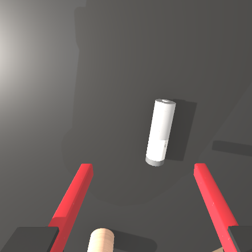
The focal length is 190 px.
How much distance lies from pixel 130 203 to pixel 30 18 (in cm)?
22.6

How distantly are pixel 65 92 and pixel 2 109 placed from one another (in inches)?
2.69

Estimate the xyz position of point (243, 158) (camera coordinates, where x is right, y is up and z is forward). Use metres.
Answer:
(0.146, -0.041, 0.223)

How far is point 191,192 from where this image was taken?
0.794ft

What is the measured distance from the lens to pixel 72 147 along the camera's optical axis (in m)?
0.22

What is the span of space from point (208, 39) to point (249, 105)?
0.287ft

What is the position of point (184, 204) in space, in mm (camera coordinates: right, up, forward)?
(79, -106, 249)

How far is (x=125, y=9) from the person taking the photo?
0.568 ft

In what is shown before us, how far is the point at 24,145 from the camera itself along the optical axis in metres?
0.22

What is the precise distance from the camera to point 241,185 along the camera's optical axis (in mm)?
237

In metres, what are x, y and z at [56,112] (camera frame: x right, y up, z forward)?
(-0.072, 0.015, 0.208)

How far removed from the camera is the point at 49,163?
0.23 m

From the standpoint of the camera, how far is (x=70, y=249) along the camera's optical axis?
279 millimetres

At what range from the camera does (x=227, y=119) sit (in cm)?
20.6

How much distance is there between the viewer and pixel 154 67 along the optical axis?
0.19 m
